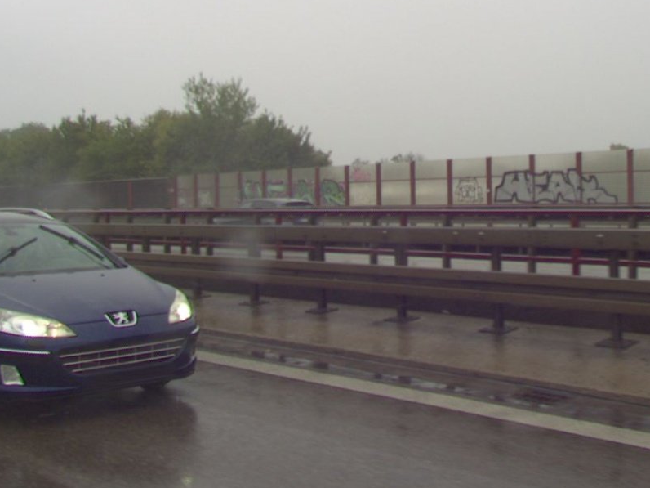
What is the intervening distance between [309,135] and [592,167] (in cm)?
2543

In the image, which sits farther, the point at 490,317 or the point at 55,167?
the point at 55,167

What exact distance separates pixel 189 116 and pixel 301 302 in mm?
42626

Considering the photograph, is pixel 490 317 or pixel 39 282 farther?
pixel 490 317

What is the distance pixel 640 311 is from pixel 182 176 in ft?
143

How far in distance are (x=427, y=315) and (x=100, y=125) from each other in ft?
186

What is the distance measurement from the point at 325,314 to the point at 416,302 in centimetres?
113

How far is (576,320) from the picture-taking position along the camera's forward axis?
8345mm

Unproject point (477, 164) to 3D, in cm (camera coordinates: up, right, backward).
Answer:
(311, 612, -3225)

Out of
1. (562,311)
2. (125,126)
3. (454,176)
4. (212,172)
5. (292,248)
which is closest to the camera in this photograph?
(562,311)

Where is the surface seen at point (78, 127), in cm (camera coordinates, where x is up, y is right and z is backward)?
(851, -1827, -6234)

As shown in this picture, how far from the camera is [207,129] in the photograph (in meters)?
47.9

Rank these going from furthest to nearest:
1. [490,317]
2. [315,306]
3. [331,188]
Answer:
[331,188] → [315,306] → [490,317]

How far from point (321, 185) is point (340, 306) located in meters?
28.5

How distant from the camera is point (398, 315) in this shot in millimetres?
9376

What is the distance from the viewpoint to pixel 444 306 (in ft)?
31.0

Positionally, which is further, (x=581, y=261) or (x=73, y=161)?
(x=73, y=161)

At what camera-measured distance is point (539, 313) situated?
8.57 m

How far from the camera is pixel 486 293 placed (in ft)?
26.3

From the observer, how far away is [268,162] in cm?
4954

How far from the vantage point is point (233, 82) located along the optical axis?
1954 inches

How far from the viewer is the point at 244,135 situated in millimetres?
50681

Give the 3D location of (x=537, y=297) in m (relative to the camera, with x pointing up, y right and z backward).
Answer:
(-0.48, 2.00, -7.52)
